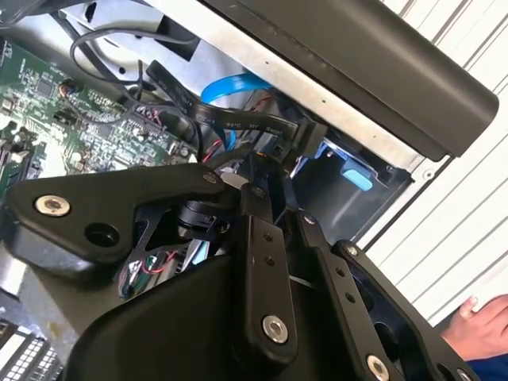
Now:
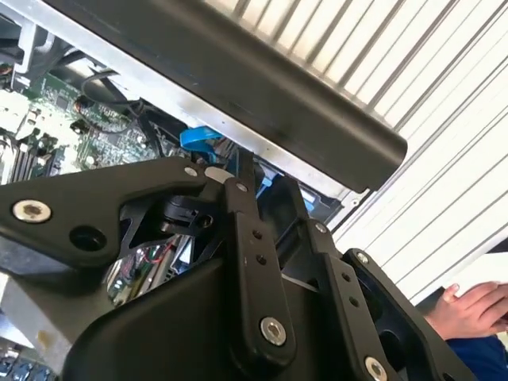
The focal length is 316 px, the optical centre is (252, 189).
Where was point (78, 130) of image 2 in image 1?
[63, 120]
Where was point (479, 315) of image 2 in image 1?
[501, 330]
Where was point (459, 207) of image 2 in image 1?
[490, 206]
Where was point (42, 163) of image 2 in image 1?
[17, 161]
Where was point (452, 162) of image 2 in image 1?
[483, 155]
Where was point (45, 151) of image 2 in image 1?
[22, 147]
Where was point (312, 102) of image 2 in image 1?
[384, 36]
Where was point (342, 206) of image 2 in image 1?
[412, 180]
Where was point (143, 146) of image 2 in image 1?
[140, 139]
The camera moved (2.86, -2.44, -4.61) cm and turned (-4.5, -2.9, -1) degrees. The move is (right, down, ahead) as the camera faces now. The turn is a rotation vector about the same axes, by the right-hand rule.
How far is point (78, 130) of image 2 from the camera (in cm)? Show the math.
Match in image 1: (63, 120)
Lens distortion: small
Without the rotation = (63, 120) rotated by (4.5, 2.9, 1) degrees = (82, 93)
Parallax in y = 93 - 130 = -37 px
Pixels from centre = 93 - 189 = -96 px
Depth = (focal length * move down - pixels from centre * move ahead) / parallax = (316 * (-2.44) - (-96) * (-4.61)) / (-37) = (-771.04 - 442.56) / (-37) = -1213.6 / (-37) = 32.8 cm
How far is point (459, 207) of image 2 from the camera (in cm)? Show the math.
Match in image 1: (490, 206)
Lens distortion: small
Without the rotation = (490, 206) rotated by (4.5, 2.9, 1) degrees = (516, 186)
Parallax in x = 516 - 459 = 57 px
Pixels from centre = 516 - 252 = 264 px
Depth = (focal length * move right - pixels from centre * move ahead) / parallax = (316 * 2.86 - 264 * (-4.61)) / 57 = (903.76 - (-1217.04)) / 57 = 2120.8 / 57 = 37.2 cm
